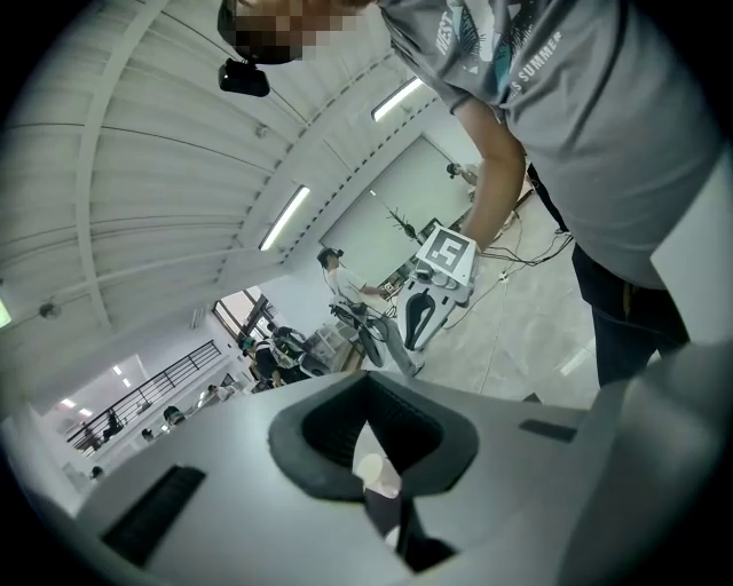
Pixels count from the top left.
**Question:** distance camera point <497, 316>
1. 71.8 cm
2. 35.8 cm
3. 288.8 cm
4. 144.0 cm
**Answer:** 4

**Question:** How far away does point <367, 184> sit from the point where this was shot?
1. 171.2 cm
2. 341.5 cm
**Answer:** 2

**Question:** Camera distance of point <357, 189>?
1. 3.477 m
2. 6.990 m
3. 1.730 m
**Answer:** 1

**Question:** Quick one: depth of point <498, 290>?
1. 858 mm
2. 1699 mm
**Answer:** 2

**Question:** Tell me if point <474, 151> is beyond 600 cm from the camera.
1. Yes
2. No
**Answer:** 2

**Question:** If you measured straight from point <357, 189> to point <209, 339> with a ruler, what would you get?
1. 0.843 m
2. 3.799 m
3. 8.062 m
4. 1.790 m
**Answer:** 3

